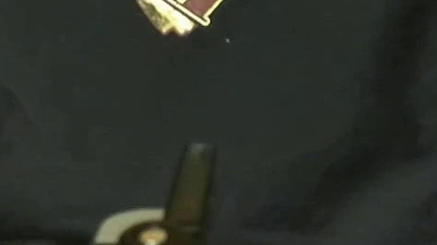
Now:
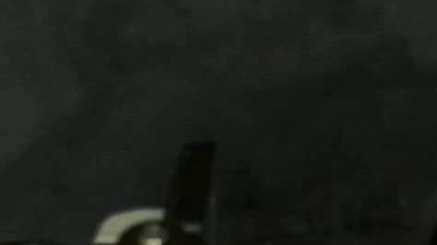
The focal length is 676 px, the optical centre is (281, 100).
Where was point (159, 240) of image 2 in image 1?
on the gripper
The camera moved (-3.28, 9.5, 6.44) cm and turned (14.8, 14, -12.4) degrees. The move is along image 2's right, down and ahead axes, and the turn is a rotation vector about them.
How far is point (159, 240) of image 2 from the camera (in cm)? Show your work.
Same point in image 1: it moves with the camera, so can't triangulate
Estimated depth ≈ 11.2 cm
